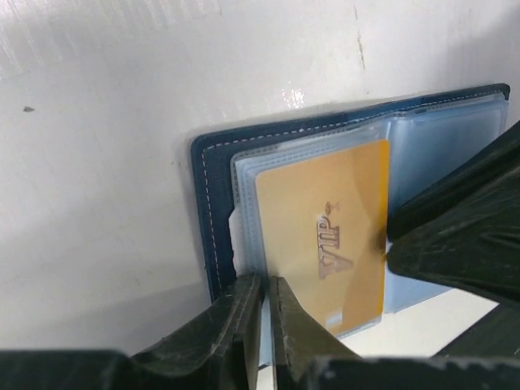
Q: Is the gripper going to be short of the gold credit card even after moving 0.05 m in the direction it points? Write 1 for yes and 0 for no.
A: 0
Q: L/R offset to the gold credit card from the tips?
A: 0.022 m to the right
